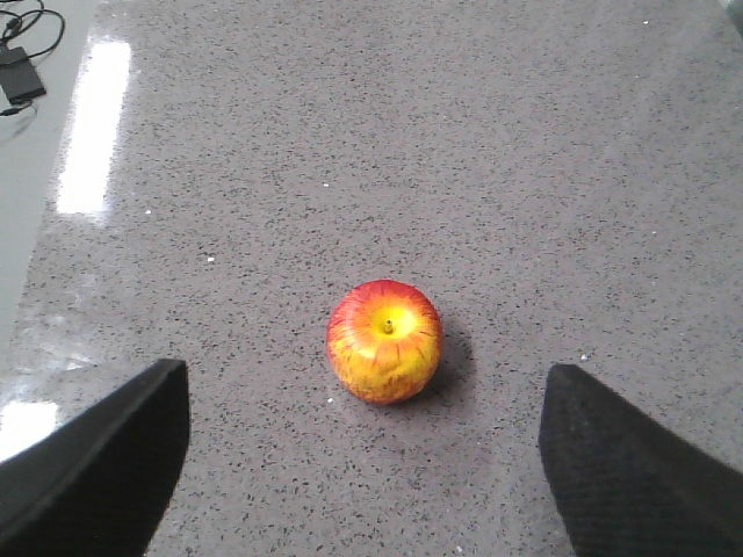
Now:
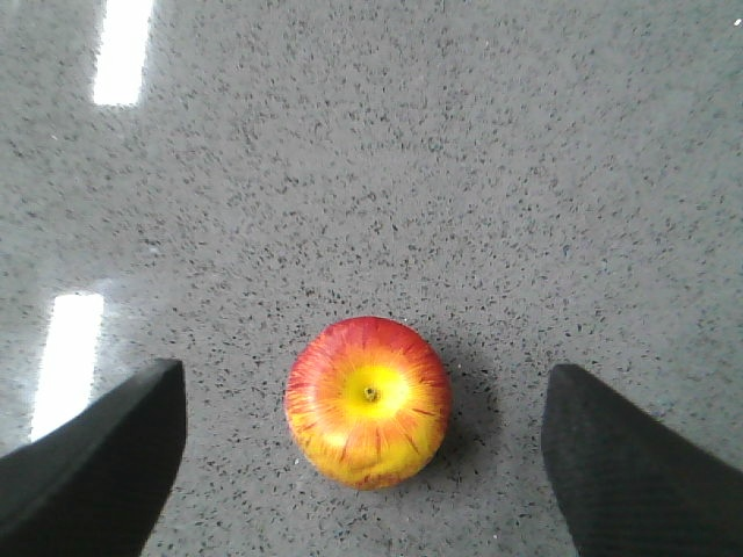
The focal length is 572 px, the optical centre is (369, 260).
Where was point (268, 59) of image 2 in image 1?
[287, 128]
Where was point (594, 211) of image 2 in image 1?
[529, 225]
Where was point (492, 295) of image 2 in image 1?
[463, 282]
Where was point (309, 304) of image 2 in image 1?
[330, 293]
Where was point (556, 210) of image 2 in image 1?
[502, 225]
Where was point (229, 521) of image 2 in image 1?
[282, 444]
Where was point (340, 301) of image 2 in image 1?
hidden
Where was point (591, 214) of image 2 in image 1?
[527, 226]
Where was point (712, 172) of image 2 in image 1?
[607, 198]
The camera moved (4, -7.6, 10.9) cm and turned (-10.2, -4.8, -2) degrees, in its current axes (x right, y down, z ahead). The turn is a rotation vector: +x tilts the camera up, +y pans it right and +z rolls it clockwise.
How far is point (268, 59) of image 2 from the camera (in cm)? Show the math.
In image 1: (287, 128)
Lens distortion: small
Corrected for the turn = (287, 128) rotated by (10.2, 4.8, 2) degrees = (339, 14)
Shift in x = 339 - 268 = 71 px
Pixels from centre = 339 - 369 = -30 px
Depth = (focal length * move right - pixels from centre * move ahead) / shift = (572 * 4 - (-30) * 10.9) / 71 = (2288 - (-327)) / 71 = 2615 / 71 = 36.8 cm
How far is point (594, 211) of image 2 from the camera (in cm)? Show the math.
In image 1: (529, 225)
Lens distortion: small
Corrected for the turn = (529, 225) rotated by (10.2, 4.8, 2) degrees = (590, 125)
Shift in y = 125 - 211 = -86 px
Pixels from centre = 125 - 260 = -135 px
Depth = (focal length * move down - pixels from centre * move ahead) / shift = (572 * (-7.6) - (-135) * 10.9) / (-86) = (-4347.2 - (-1471.5)) / (-86) = -2875.7 / (-86) = 33.4 cm
